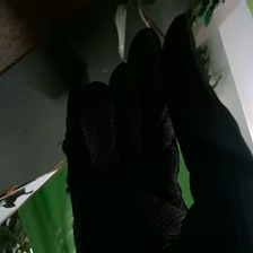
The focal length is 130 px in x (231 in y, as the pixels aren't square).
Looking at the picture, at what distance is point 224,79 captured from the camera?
2848 millimetres

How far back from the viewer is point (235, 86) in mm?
2754

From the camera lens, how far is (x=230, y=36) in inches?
104.82

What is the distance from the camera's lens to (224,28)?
269.5 cm

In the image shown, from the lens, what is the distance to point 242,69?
2.65m

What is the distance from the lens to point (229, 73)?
2.77 metres

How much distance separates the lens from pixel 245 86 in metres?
2.67

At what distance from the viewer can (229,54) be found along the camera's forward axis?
271.9 cm

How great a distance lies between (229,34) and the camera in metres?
2.66
